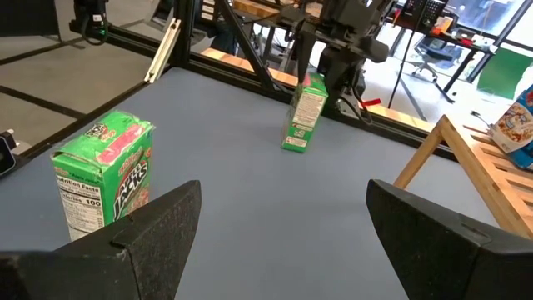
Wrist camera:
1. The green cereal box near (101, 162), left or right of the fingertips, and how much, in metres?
0.134 metres left
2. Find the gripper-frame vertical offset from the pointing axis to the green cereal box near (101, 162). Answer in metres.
0.025 metres down
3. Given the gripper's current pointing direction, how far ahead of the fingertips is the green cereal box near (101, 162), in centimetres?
9.1 centimetres
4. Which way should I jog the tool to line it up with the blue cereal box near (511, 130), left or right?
Right
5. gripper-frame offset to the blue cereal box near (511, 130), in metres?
0.253 metres right, 0.026 metres down, 0.180 metres forward
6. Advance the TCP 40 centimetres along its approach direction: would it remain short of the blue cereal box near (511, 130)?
Nope
